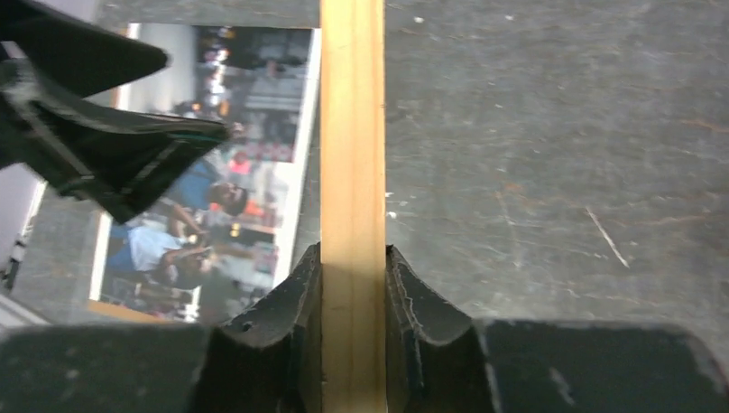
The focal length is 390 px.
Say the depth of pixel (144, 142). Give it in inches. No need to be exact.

8 in

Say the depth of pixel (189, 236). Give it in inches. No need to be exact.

20 in

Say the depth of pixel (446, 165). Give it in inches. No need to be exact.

17 in

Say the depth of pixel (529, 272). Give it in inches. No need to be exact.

16 in

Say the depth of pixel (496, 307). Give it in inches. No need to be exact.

16 in

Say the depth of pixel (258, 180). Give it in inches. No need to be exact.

19 in

